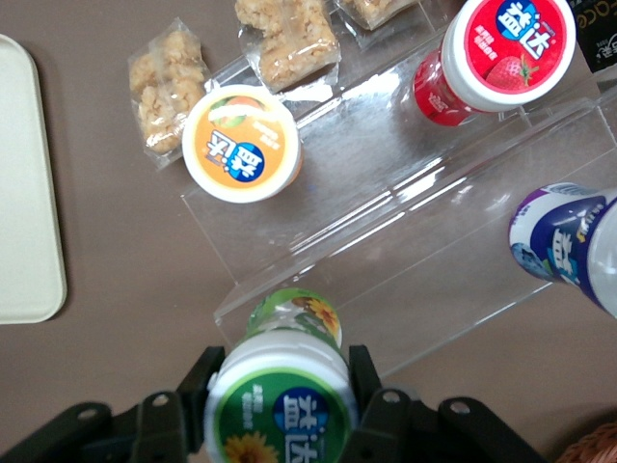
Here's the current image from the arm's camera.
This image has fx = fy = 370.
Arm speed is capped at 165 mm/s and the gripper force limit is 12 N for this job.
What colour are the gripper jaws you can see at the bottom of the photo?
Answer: Black
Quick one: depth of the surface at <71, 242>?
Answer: 0.358 metres
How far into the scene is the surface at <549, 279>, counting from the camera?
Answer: 0.178 metres
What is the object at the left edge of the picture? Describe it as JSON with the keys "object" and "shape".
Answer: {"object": "flat white item", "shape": "rectangle with rounded corners"}
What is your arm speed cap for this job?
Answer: Your arm speed is capped at 165 mm/s.
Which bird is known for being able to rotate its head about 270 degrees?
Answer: The owl
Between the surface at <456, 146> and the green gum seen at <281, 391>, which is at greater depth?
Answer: the surface at <456, 146>
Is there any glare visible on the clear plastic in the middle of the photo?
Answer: Yes, bright streaks of reflected light show on the clear plastic.
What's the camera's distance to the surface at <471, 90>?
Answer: 0.170 metres
